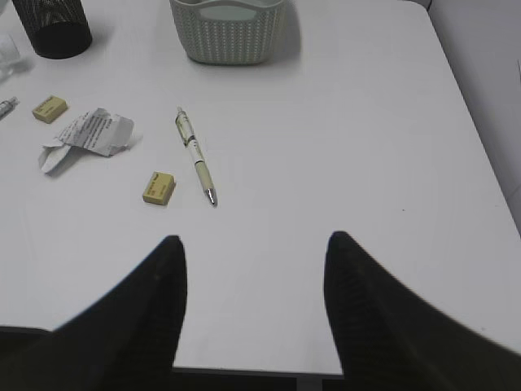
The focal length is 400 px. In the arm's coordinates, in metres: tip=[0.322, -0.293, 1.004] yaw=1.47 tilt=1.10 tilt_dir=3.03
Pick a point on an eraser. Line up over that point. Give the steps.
Eraser: pixel (158, 193)
Where the gripper would land: below the picture
Gap right in the picture ≈ -0.091 m
Gap up in the picture ≈ 0.184 m
Picture right, in the arm's axes = (cos(yaw), sin(yaw)) = (cos(1.47), sin(1.47)) = (0.101, 0.995)
Picture up, in the arm's axes = (-sin(yaw), cos(yaw)) = (-0.995, 0.101)
Move = gap right * picture right + gap up * picture up = -0.091 * (0.101, 0.995) + 0.184 * (-0.995, 0.101) = (-0.192, -0.072) m
New position = tip + move = (0.322, -0.293) + (-0.192, -0.072) = (0.130, -0.365) m
Distance to move = sqrt((-0.192)^2 + (-0.072)^2) = 0.205 m
Lined up before moving (within 0.02 m)? 0.205 >= 0.02, so no
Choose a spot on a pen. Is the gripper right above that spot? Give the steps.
Pen: pixel (183, 124)
Where the gripper would land: below the picture
Gap right in the picture ≈ -0.077 m
Gap up in the picture ≈ 0.285 m
Picture right, in the arm's axes = (cos(yaw), sin(yaw)) = (cos(1.47), sin(1.47)) = (0.101, 0.995)
Picture up, in the arm's axes = (-sin(yaw), cos(yaw)) = (-0.995, 0.101)
Move = gap right * picture right + gap up * picture up = -0.077 * (0.101, 0.995) + 0.285 * (-0.995, 0.101) = (-0.291, -0.048) m
New position = tip + move = (0.322, -0.293) + (-0.291, -0.048) = (0.031, -0.341) m
Distance to move = sqrt((-0.291)^2 + (-0.048)^2) = 0.295 m
Lined up (within 0.02 m)? 0.295 >= 0.02, so no
